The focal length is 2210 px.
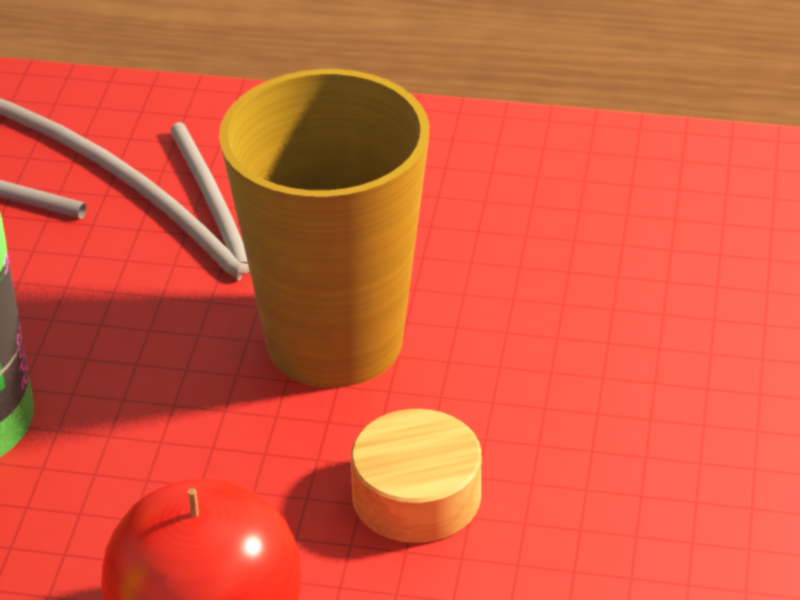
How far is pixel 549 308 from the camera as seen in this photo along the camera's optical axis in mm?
827

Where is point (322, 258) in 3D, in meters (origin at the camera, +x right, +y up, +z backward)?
(-0.026, 0.014, -0.746)

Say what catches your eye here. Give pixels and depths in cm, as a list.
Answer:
- cup (332, 238): 73.9 cm

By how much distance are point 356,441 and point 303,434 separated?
1.52 inches

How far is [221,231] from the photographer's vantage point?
857 mm

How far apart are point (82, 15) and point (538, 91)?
52.1 cm

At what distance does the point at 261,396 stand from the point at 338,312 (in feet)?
0.162

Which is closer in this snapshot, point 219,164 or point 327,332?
point 327,332

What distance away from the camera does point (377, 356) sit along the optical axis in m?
0.792

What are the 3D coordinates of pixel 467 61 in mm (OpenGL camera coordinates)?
(73, 256, -2378)

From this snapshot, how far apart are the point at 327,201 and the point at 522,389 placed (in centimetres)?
11.6

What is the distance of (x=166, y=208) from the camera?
0.867 metres

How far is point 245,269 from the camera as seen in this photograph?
0.841 meters

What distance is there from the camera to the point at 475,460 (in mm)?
738

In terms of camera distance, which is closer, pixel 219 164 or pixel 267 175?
pixel 267 175

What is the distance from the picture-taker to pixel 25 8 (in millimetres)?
2468

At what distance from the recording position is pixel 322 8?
8.065ft

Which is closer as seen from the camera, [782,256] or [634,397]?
[634,397]
